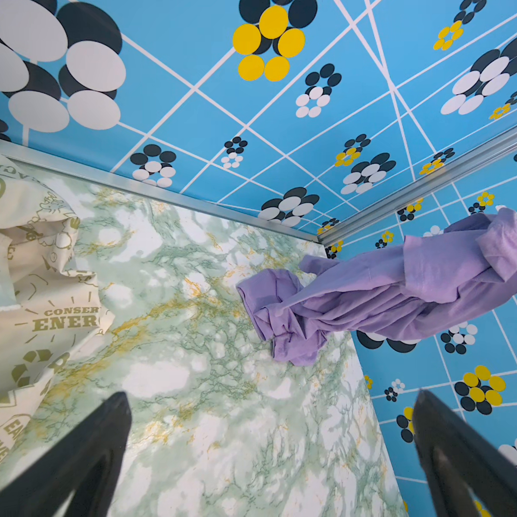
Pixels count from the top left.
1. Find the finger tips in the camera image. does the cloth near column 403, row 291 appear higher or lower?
higher
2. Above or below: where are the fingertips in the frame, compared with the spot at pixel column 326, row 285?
below
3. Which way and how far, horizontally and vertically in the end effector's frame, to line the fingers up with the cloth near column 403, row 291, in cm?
right 19.4 / down 16.0
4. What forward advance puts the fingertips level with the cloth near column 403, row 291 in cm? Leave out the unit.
27.4
